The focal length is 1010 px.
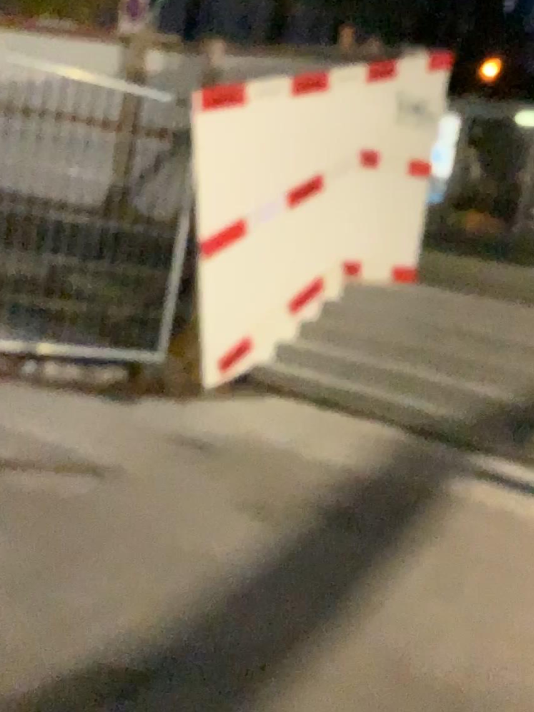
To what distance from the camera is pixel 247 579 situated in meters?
3.70

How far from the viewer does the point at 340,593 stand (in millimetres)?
3754

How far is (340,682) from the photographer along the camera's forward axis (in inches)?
121

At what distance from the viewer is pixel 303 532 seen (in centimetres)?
439

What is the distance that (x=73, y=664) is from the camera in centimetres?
292

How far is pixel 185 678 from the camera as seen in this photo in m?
2.94

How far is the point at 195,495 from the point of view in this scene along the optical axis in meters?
4.66

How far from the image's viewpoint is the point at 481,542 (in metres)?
4.73

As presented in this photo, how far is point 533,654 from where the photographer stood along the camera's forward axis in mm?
3490

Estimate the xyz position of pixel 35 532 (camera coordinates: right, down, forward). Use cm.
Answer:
(-89, 68, 389)
